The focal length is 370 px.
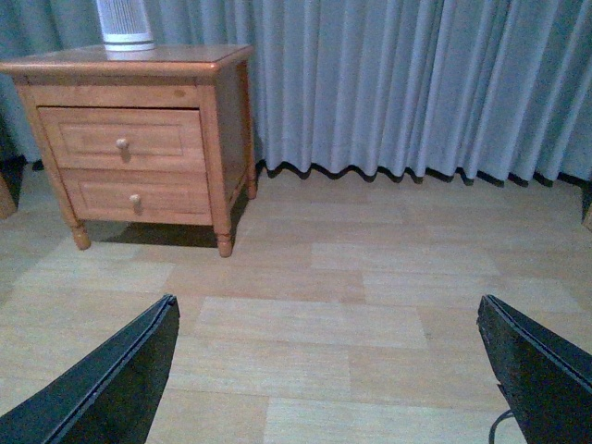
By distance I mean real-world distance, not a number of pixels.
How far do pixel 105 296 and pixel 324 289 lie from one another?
529 mm

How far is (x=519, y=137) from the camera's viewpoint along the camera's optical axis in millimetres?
1268

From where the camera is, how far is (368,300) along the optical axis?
0.886 metres

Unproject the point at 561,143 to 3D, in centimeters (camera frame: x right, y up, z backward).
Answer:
(89.1, 27.8, -122.8)

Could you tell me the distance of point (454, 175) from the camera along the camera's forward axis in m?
1.499

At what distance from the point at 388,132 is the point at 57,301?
1.110 m

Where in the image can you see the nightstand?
[125, 63]

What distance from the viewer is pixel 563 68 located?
1.104m

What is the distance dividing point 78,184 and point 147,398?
3.202 ft

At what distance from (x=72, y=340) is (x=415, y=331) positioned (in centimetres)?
72.9

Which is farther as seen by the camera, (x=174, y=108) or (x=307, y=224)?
(x=307, y=224)

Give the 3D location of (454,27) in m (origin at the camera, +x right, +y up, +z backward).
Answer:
(0.473, 0.596, -1.091)

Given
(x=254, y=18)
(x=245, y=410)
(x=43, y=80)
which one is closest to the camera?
(x=245, y=410)

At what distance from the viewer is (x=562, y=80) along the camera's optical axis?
112.6 centimetres

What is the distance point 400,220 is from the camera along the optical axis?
47.57 inches

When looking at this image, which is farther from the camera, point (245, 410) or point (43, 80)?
point (43, 80)

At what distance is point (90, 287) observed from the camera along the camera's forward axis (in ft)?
2.991

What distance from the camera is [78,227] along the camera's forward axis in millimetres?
979
